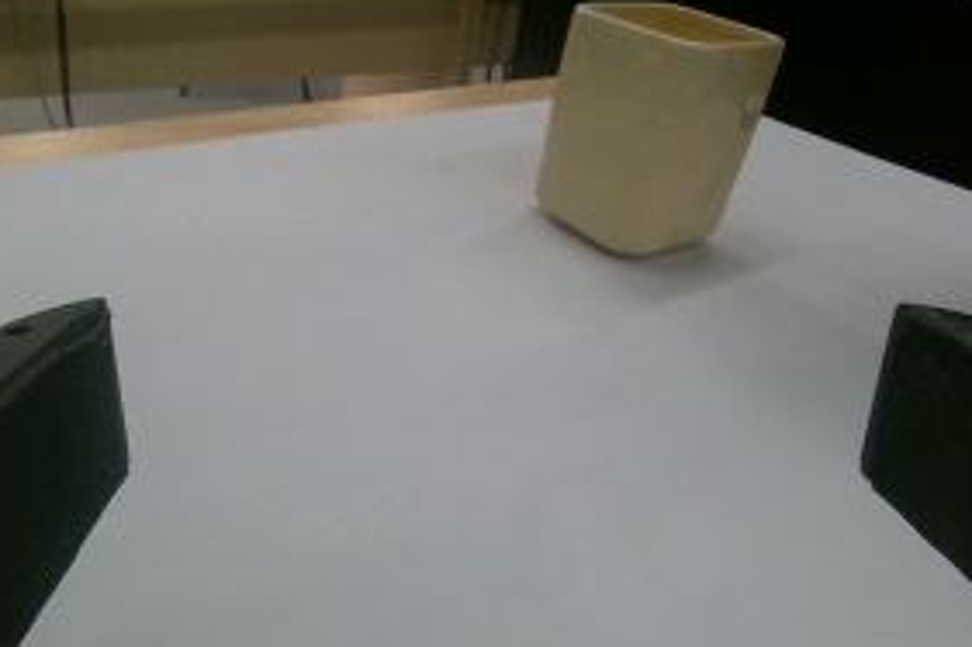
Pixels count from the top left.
1. Compute the depth of the cup in camera coordinates. (Unit: mm)
334 millimeters
2. I'm about to grab the cup. How wide is it? (Unit: mm)
99 millimeters
